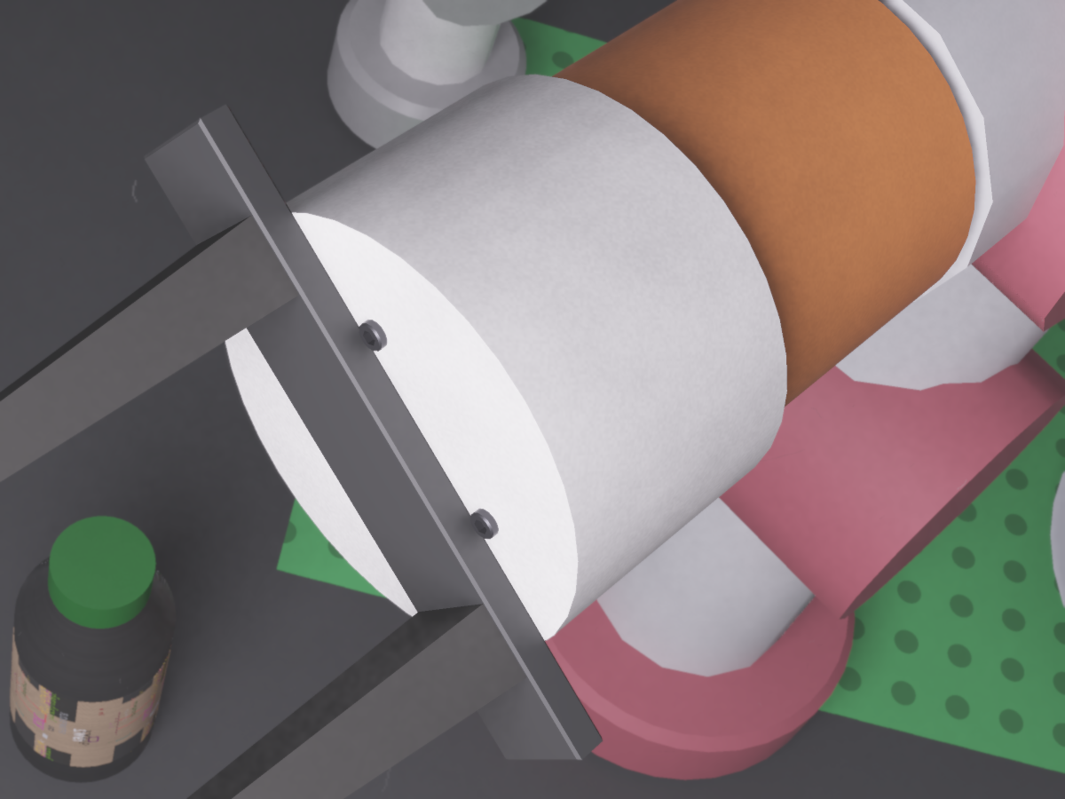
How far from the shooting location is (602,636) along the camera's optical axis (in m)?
0.683

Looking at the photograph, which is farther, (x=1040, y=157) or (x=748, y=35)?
(x=1040, y=157)

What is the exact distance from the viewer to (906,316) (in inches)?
20.66

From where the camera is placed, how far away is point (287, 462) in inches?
13.44

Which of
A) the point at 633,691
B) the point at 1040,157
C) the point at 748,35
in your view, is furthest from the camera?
the point at 633,691

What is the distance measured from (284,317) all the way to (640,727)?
0.396m

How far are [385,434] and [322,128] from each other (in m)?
0.533

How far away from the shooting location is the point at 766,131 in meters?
0.321

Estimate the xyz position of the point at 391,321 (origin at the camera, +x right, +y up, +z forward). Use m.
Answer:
(-0.021, 0.012, 0.293)

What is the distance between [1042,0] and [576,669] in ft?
1.198

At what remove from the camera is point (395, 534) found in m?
0.314

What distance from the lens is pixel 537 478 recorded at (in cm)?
28.7

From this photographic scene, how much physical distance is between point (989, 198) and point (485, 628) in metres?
0.125

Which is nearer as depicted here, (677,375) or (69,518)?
(677,375)

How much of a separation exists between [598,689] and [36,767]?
0.622ft

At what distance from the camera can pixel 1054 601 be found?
78.1 cm

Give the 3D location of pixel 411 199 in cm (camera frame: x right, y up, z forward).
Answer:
(-1.8, 3.0, 29.2)

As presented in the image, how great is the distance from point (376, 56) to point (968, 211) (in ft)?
1.567

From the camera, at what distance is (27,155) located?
77.2 cm

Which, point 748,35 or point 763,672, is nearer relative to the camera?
point 748,35

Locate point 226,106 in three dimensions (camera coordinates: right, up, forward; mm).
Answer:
(-46, 44, 293)

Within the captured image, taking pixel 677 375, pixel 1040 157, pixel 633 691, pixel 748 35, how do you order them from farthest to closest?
pixel 633 691 > pixel 1040 157 > pixel 748 35 > pixel 677 375

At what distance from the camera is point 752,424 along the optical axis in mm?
314
